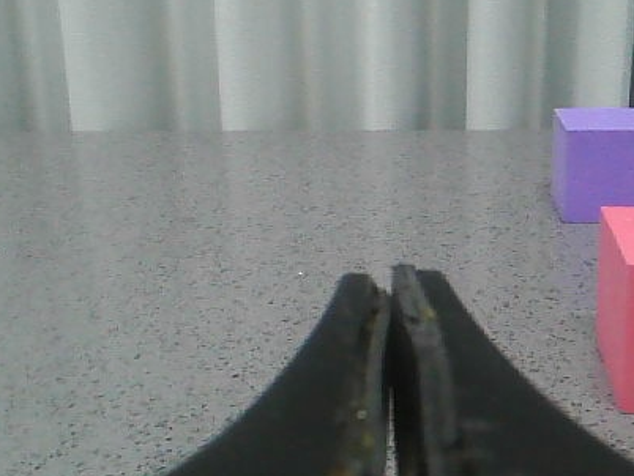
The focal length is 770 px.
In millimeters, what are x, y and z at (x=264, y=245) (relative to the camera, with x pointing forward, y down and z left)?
(468, 4, 31)

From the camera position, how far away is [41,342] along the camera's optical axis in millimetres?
376

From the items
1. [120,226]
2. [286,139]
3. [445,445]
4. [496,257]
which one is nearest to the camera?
[445,445]

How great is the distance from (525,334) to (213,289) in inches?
6.43

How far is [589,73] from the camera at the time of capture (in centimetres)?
67.9

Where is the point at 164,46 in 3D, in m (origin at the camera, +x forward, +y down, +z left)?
(0.743, -0.184, 0.146)

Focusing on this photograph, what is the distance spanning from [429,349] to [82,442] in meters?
0.239

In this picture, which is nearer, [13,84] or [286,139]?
[286,139]

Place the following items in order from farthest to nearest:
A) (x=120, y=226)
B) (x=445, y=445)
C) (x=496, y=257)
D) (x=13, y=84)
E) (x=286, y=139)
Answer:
(x=13, y=84) → (x=286, y=139) → (x=120, y=226) → (x=496, y=257) → (x=445, y=445)

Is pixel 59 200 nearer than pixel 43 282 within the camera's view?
No

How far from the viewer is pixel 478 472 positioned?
6.6cm

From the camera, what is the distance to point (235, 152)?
665 millimetres

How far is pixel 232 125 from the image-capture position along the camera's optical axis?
731 mm

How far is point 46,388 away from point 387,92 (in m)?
0.445

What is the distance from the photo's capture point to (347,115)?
730 mm

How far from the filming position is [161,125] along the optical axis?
768 mm

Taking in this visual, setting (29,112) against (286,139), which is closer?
(286,139)

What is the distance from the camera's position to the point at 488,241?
453 mm

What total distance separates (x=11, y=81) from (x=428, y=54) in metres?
0.403

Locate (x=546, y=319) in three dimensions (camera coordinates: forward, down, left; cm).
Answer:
(36.3, 3.8, -10.8)

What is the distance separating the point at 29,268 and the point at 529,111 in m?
0.459

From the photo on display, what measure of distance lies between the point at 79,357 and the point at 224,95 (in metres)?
0.406

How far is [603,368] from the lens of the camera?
1.056 feet
